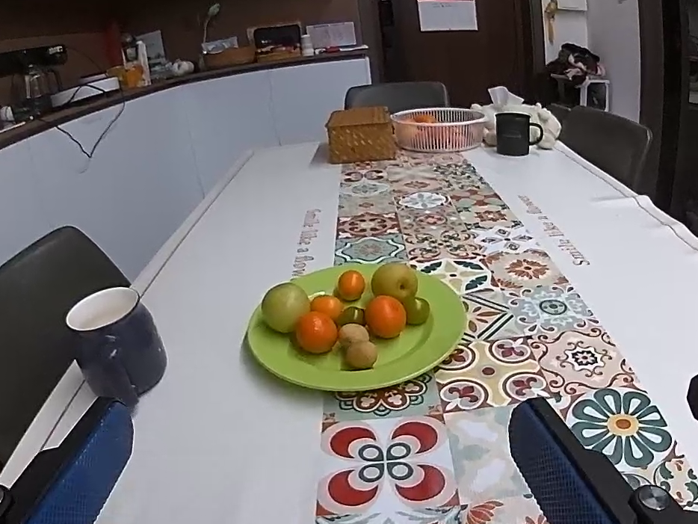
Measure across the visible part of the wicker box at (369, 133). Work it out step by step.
Physical size: about 15.3 cm
Opposite edges: (328, 137), (393, 132)
Size in pixels = sqrt((393 - 328)^2 + (137 - 132)^2) = 65 px
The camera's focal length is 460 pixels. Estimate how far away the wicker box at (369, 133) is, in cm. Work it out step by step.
Distance = focal length * physical size / size in pixels = 460 * 15.3 / 65 = 108.3 cm
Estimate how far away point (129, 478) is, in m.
0.322
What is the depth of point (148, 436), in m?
0.365
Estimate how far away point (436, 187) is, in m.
0.845
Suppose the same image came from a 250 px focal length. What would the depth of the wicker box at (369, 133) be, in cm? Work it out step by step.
Distance = focal length * physical size / size in pixels = 250 * 15.3 / 65 = 58.8 cm
